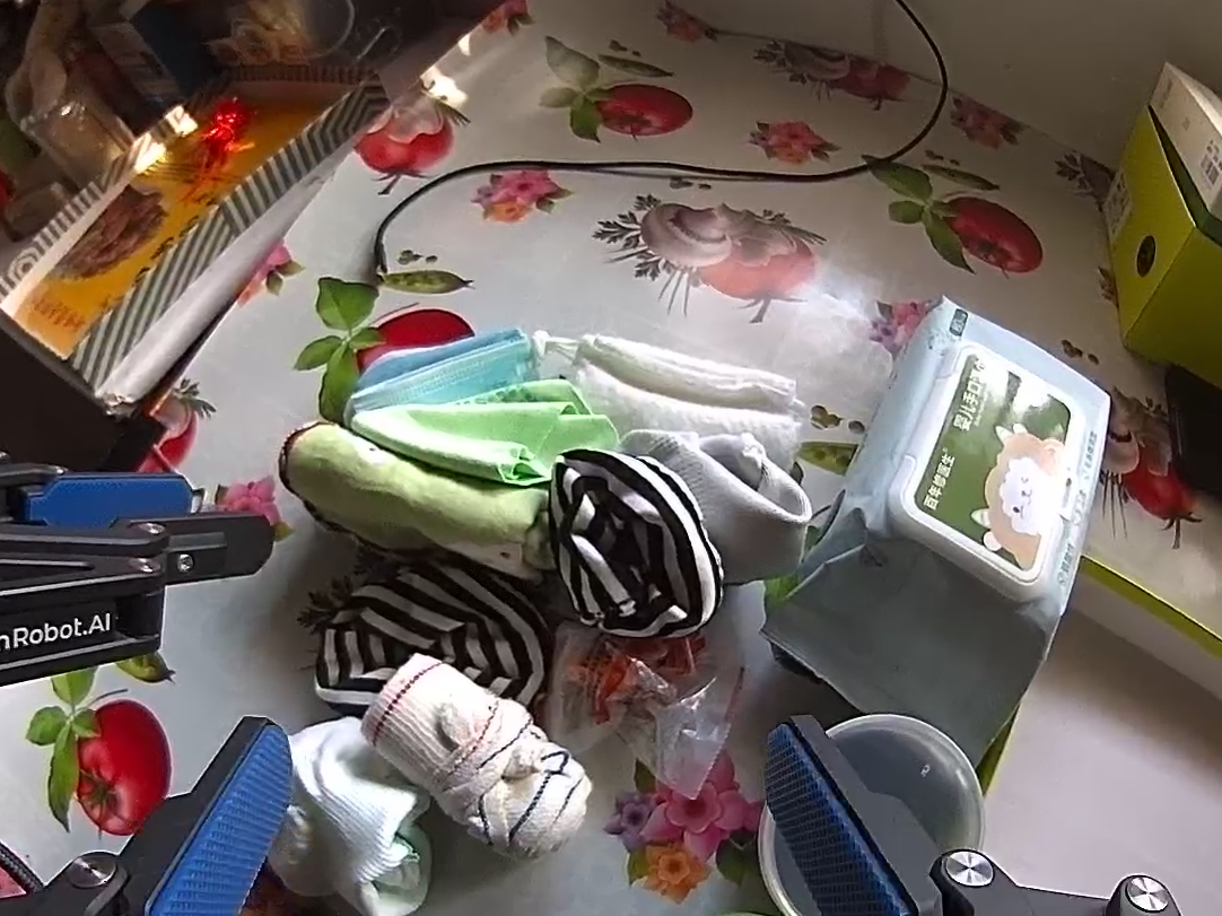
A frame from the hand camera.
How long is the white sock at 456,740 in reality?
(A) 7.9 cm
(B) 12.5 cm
A

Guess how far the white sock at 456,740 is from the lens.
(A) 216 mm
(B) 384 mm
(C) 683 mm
A

